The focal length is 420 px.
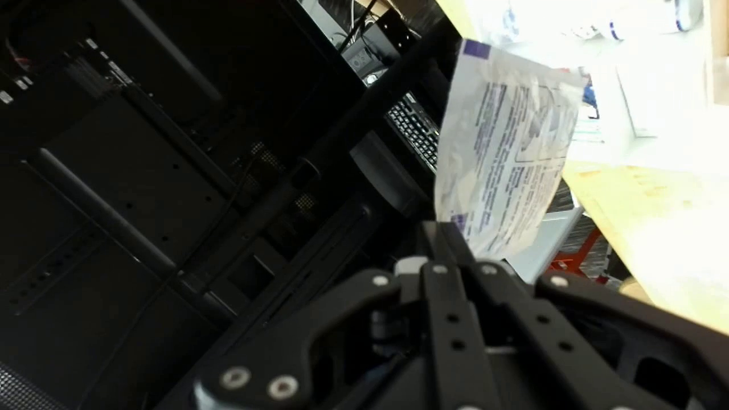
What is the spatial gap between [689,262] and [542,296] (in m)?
0.442

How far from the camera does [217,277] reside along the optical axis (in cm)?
70.9

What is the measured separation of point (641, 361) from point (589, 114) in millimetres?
300

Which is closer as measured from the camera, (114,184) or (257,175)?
(114,184)

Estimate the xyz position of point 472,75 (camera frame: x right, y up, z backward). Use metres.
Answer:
(0.040, 0.048, -0.155)

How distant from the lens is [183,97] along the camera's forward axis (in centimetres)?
76.5

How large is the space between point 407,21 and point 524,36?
0.703 metres

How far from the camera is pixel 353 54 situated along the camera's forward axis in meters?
1.059

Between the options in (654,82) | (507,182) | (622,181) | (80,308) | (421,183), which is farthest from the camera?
(421,183)

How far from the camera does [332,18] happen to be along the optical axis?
2.042 m

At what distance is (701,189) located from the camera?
37.4 cm

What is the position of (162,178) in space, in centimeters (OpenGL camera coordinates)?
(-35.5, 4.7, -73.2)

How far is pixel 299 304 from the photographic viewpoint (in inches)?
29.63

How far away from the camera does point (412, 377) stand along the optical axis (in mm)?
87

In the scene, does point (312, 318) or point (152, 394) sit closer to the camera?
point (312, 318)

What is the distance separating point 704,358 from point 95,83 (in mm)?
848

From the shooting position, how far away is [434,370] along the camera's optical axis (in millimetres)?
79

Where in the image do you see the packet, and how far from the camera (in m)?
(512,154), 0.180 m
